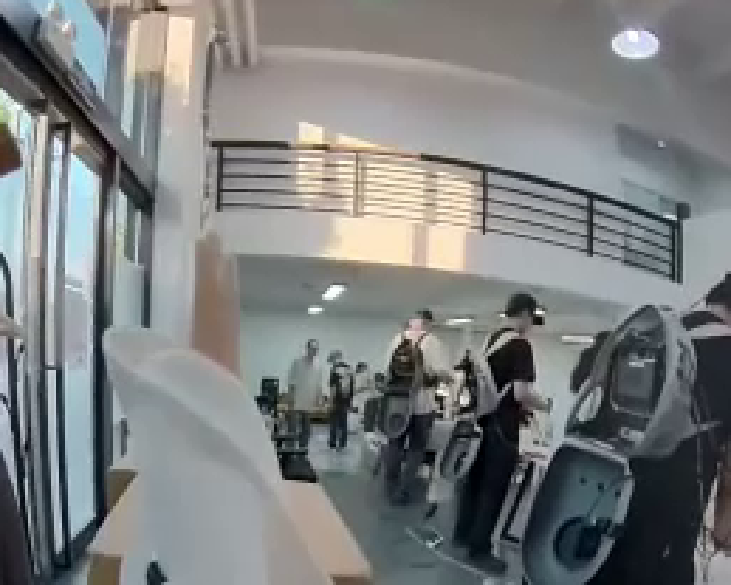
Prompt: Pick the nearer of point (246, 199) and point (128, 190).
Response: Point (128, 190).

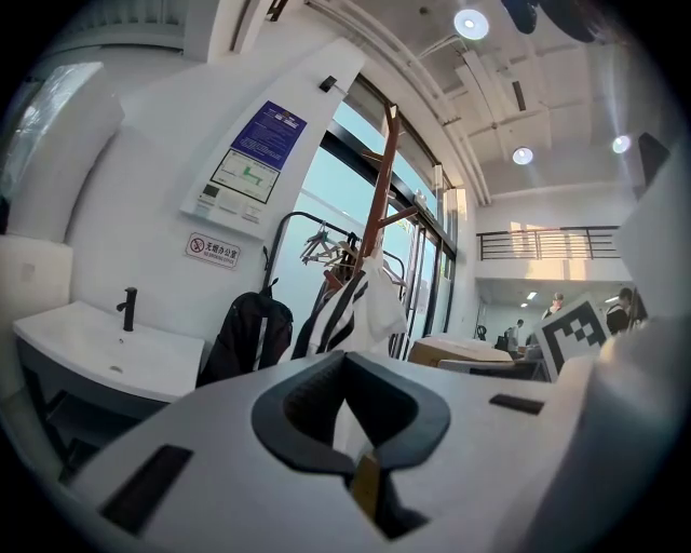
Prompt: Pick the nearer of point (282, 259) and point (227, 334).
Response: Point (227, 334).

